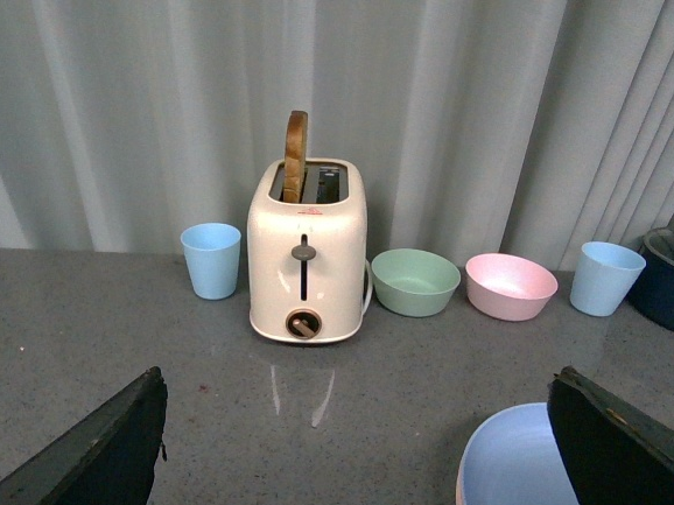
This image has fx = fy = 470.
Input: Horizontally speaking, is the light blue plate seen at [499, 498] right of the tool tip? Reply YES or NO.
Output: YES.
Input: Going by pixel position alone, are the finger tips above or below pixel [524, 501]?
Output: Above.
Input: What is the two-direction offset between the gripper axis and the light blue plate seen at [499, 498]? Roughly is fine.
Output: Right 14 centimetres; down 27 centimetres.
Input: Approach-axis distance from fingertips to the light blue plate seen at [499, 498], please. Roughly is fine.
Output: Around 16 centimetres.
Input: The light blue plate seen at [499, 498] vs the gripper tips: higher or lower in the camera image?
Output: Lower.
